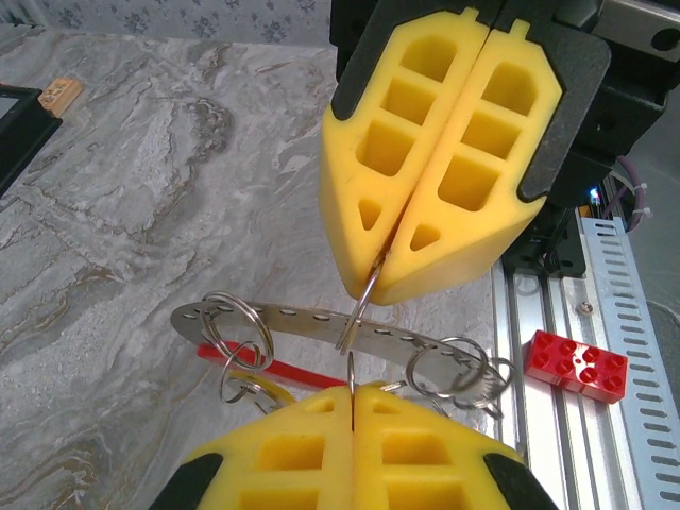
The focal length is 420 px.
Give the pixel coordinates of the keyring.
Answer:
(363, 304)

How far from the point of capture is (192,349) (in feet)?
1.094

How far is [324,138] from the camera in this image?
0.090 m

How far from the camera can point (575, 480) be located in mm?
280

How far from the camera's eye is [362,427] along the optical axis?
0.071 meters

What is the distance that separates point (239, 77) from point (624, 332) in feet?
1.681

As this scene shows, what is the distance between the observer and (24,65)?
561 millimetres

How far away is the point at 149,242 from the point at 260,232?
0.347 feet

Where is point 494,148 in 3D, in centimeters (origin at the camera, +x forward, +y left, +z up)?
(9.2, -3.3, 2.4)

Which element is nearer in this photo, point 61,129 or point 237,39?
point 61,129

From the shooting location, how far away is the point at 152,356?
1.085 ft

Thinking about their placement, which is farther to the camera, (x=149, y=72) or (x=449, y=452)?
(x=149, y=72)

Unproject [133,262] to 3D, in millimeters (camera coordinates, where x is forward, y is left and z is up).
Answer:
(381, 194, -7)

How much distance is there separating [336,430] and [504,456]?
0.087 ft

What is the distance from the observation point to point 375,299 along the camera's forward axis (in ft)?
0.302

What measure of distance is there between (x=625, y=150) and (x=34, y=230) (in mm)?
477

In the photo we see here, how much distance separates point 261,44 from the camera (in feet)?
1.915
